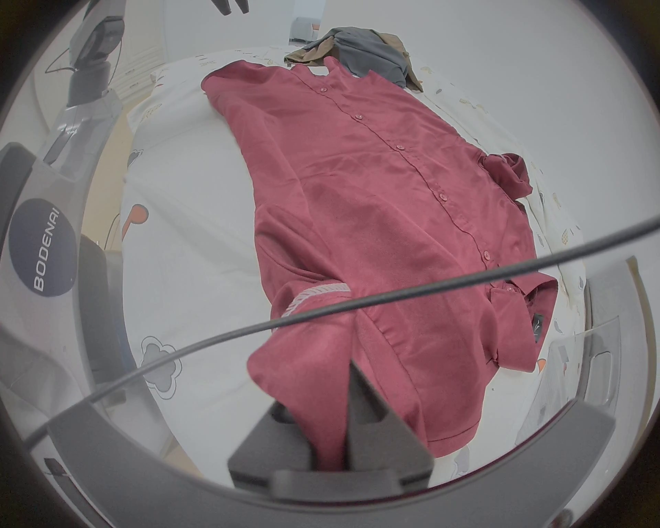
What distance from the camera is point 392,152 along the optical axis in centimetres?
20.5

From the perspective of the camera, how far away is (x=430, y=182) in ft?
0.658

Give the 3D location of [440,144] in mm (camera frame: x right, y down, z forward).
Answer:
(207, -224, 260)

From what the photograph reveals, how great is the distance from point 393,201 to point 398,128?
19.0 centimetres

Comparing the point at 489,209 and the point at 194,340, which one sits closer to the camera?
the point at 194,340

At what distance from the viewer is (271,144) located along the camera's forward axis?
0.477 ft

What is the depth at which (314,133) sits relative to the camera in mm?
191

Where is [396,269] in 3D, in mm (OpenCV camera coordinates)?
(49, 4, 125)

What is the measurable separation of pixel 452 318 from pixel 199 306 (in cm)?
17.1

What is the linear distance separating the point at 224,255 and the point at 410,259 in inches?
5.40

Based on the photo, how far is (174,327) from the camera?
3.77 inches

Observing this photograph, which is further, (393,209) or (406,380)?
(393,209)

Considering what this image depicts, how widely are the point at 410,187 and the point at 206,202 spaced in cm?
21.1

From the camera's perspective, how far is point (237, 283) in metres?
0.115

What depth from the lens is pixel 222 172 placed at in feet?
0.490

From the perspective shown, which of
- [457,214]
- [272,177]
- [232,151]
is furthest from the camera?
[457,214]

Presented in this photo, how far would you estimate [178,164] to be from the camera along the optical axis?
0.143 meters

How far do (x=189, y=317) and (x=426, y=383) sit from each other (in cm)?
16.9

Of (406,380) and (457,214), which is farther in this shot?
(457,214)

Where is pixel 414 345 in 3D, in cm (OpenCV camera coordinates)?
(5.9, 5.6, 11.0)

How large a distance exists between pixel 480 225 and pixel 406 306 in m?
0.190

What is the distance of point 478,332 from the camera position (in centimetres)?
9.7

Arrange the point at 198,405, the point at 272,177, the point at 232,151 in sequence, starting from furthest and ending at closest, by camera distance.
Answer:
1. the point at 232,151
2. the point at 272,177
3. the point at 198,405
